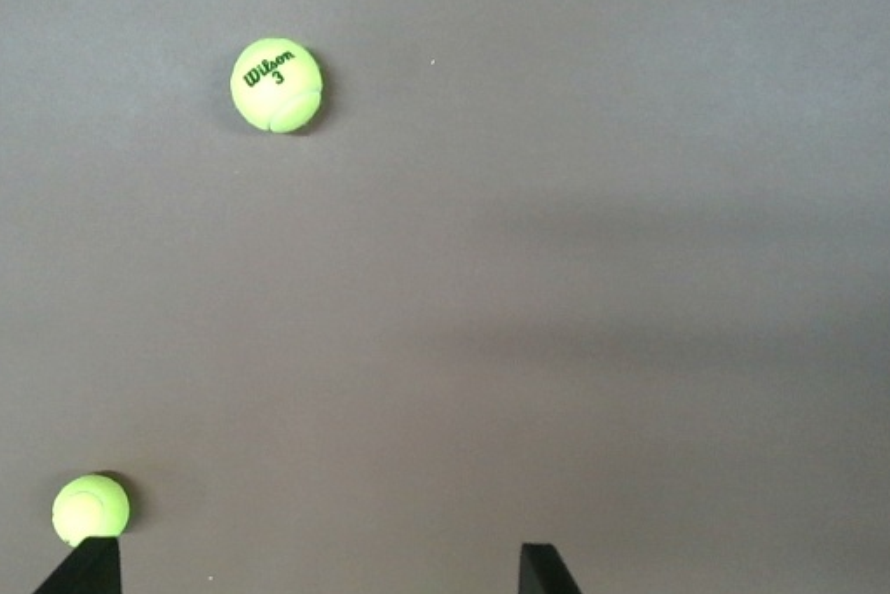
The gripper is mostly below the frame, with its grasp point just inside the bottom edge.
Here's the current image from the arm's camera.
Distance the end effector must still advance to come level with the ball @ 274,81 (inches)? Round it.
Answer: 14 in
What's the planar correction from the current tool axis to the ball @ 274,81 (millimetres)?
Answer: Left: 54 mm; up: 210 mm
